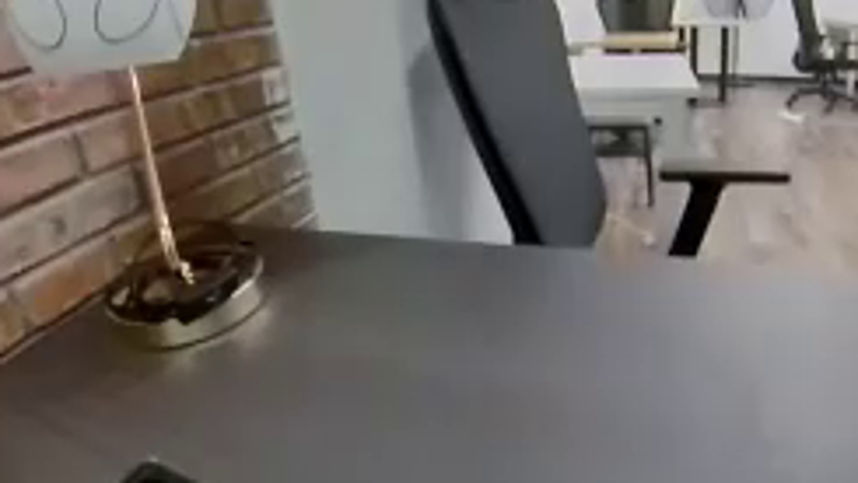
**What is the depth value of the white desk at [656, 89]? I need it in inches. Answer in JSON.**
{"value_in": 47.6}

